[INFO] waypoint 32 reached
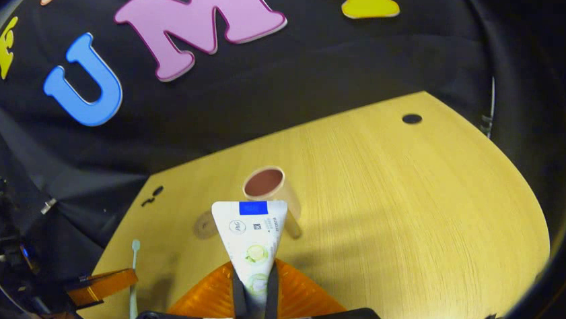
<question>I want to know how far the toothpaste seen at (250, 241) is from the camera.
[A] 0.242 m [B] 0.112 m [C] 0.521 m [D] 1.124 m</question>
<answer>[B]</answer>
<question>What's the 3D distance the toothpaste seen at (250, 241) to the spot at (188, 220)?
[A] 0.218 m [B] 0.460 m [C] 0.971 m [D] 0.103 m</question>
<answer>[B]</answer>
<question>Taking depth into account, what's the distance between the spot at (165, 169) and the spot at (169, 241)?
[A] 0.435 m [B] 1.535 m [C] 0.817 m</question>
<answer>[A]</answer>
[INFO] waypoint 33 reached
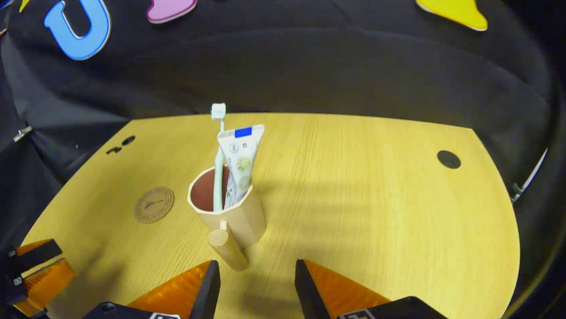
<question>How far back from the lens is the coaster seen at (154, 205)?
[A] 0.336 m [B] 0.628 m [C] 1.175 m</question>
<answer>[A]</answer>
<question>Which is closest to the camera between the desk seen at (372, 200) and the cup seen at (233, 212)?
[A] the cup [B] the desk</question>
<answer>[A]</answer>
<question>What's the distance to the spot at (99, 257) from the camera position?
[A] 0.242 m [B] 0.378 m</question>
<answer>[A]</answer>
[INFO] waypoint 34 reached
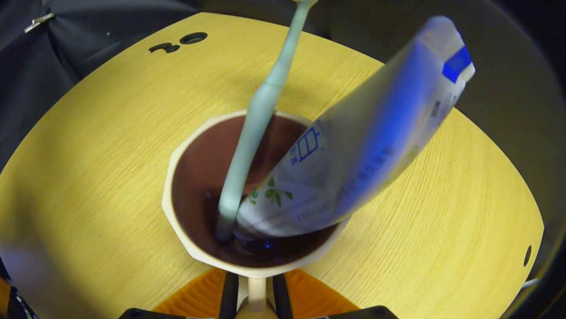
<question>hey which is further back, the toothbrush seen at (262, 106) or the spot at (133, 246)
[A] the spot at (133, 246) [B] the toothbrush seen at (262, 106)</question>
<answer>[A]</answer>
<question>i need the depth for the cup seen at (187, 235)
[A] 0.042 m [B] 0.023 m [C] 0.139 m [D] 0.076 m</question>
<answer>[D]</answer>
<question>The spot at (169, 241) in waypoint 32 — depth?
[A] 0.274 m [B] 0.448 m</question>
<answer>[B]</answer>
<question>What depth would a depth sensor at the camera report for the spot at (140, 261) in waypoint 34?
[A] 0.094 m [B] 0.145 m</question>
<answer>[B]</answer>
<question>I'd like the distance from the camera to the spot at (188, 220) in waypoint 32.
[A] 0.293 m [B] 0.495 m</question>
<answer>[B]</answer>
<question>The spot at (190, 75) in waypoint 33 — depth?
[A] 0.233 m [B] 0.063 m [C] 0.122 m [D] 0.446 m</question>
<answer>[D]</answer>
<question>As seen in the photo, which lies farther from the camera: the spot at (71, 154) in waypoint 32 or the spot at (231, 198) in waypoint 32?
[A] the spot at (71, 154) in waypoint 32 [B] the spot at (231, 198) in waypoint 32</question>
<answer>[A]</answer>
